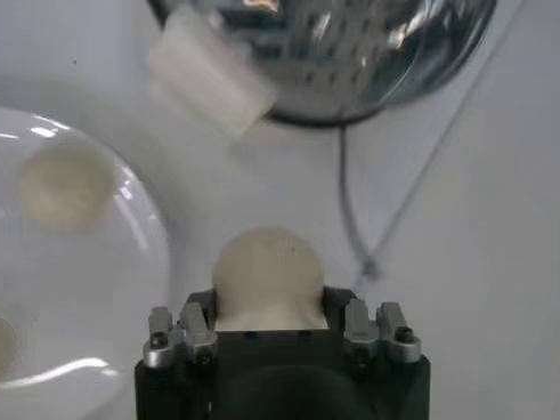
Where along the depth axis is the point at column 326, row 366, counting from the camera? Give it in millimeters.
140 millimeters
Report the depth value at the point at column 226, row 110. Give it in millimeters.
250 millimeters
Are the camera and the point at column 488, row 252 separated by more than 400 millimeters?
yes
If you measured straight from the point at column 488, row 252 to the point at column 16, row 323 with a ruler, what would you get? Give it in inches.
25.7 inches
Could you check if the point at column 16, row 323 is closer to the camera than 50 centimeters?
yes
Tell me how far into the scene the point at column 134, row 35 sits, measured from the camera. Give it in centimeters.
40.4 centimeters
